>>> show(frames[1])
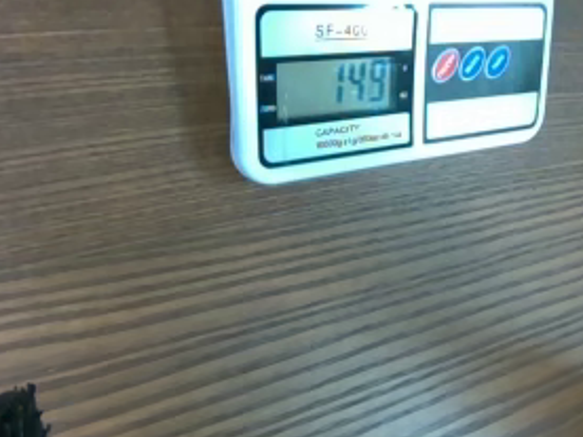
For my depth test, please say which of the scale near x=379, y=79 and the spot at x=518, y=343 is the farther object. The spot at x=518, y=343
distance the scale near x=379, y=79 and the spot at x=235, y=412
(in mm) 137mm
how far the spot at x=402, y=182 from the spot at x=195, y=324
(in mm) 103mm
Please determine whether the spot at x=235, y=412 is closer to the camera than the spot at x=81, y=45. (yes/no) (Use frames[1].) No
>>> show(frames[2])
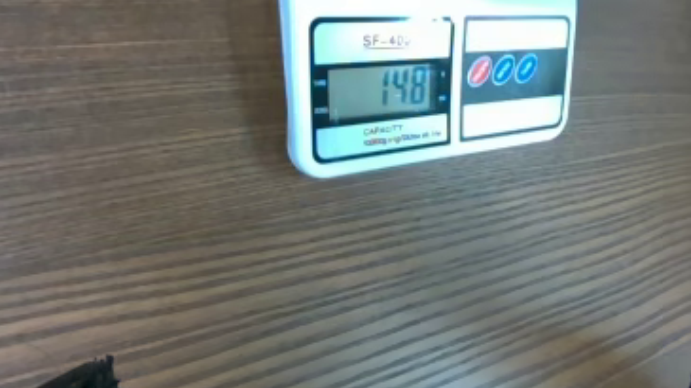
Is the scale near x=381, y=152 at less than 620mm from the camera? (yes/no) Yes
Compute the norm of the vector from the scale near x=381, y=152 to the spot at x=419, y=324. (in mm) 92mm
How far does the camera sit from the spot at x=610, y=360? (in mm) 374mm
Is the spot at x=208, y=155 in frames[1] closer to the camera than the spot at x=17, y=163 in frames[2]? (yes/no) No
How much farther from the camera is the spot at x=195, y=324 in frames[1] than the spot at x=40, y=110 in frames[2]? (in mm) 45mm
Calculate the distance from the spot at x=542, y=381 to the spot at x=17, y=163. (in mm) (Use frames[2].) 281mm
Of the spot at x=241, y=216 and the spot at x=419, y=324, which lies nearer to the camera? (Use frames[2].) The spot at x=241, y=216
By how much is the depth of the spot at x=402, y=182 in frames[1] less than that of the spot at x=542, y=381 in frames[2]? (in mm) 55mm
